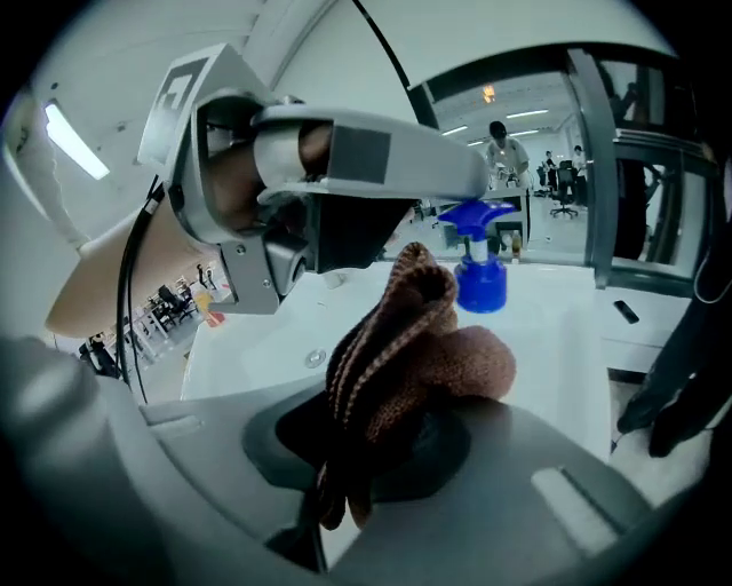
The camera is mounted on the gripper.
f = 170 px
- How do the surface at (301, 219) and the surface at (217, 322) compare, which is closer to the camera?
A. the surface at (217, 322)
B. the surface at (301, 219)
- B
- What is the direct line distance between the surface at (260, 311) and the surface at (301, 219)?
A. 0.13m
B. 0.24m
C. 0.07m
- C
- Camera-wise, the surface at (241, 232) or the surface at (371, 252), which is closer?
A. the surface at (241, 232)
B. the surface at (371, 252)
- A
- Work out how far the surface at (217, 322) is from the surface at (251, 240).
A. 0.43m
B. 0.26m
C. 1.21m
D. 0.72m
- D
- how far away is the surface at (251, 232) from the camera in this shot
A. 0.02m
B. 0.09m
C. 0.01m
D. 0.05m
- B
- Please report the distance between the lens and the surface at (260, 311).
A. 0.11m
B. 0.21m
- A
